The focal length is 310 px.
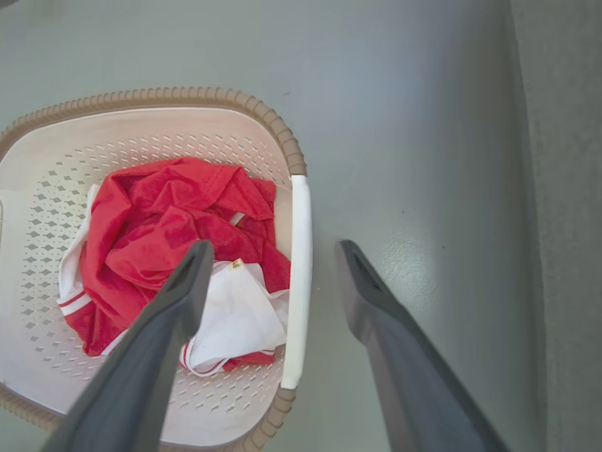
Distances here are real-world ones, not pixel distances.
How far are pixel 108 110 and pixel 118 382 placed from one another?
9.08 inches

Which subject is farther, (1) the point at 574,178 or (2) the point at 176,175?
(2) the point at 176,175

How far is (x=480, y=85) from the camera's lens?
29.6cm

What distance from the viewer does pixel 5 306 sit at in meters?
0.228

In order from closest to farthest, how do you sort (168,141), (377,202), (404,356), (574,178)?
(404,356), (574,178), (168,141), (377,202)

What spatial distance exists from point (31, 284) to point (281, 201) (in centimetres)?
24.8

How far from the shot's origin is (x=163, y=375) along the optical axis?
0.066m

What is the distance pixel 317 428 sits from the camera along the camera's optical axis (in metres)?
0.289

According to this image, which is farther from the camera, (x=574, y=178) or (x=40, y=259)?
(x=40, y=259)

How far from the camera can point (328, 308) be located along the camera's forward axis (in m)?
0.295

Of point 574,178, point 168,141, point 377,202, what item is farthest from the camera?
point 377,202

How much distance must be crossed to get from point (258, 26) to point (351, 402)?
40.1 cm

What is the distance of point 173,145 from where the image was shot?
250 millimetres

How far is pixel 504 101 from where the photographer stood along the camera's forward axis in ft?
0.945

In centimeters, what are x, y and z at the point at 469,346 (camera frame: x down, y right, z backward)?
(10.2, 14.3, -27.7)

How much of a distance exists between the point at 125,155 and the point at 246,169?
112mm

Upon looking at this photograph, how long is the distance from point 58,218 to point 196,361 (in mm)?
200

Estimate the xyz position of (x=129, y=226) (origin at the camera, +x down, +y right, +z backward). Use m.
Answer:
(0.001, -0.154, -0.258)

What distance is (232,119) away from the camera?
8.63 inches

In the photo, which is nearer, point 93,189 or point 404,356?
point 404,356

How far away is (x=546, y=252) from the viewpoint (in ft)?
0.712

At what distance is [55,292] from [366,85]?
14.54 inches

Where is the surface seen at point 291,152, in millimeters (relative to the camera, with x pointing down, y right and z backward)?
(-42, -6, -177)
